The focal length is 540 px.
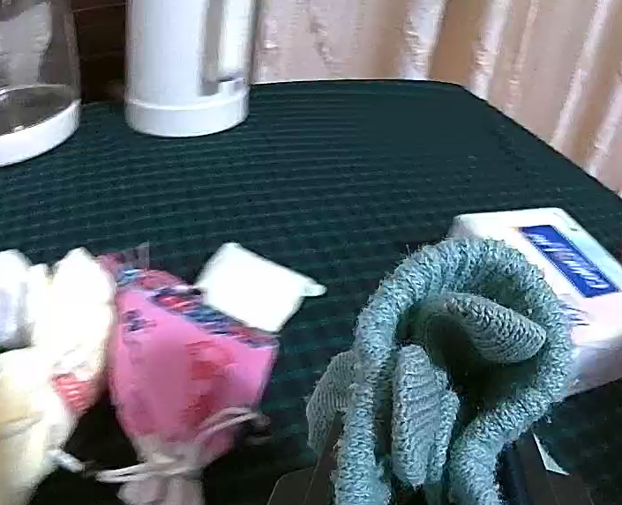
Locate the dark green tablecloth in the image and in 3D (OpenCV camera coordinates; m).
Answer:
(295, 184), at (-0.014, -0.056, 0.449)

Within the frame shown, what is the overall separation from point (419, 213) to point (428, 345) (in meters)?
0.34

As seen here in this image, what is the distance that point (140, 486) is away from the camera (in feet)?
0.64

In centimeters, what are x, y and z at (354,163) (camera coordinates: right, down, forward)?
(3.8, -8.0, 48.7)

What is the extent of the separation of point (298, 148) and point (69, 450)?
34.8cm

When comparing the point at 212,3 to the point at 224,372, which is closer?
the point at 224,372

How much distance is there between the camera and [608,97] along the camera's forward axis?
3.229ft

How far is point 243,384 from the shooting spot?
22.6 cm

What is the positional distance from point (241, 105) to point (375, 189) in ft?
0.59

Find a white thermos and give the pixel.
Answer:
(198,17)

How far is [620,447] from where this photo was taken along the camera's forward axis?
0.25 meters

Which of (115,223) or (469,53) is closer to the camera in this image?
(115,223)

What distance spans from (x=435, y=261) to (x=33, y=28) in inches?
18.45

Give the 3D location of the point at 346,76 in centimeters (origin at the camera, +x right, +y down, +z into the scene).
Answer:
(4.9, -28.8, 86.1)

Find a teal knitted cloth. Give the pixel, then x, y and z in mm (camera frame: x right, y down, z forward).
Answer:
(453, 396), at (25, 26, 93)

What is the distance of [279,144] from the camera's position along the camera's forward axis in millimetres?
510

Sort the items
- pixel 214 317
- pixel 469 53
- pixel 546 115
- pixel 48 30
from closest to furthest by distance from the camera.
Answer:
pixel 214 317 < pixel 48 30 < pixel 469 53 < pixel 546 115

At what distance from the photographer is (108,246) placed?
360 mm

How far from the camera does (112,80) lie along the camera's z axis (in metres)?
0.72

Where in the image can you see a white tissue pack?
(568, 281)

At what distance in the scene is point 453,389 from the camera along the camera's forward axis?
0.10 m
